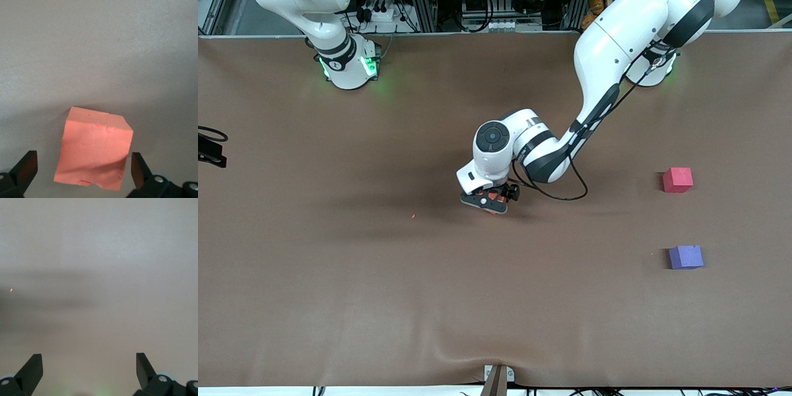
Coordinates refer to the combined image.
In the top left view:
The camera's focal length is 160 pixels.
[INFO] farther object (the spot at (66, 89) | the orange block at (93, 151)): spot at (66, 89)
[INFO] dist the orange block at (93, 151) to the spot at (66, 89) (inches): 3
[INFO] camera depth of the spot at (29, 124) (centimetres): 19
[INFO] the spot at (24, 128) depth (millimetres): 191
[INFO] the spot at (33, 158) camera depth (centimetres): 14
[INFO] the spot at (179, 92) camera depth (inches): 8
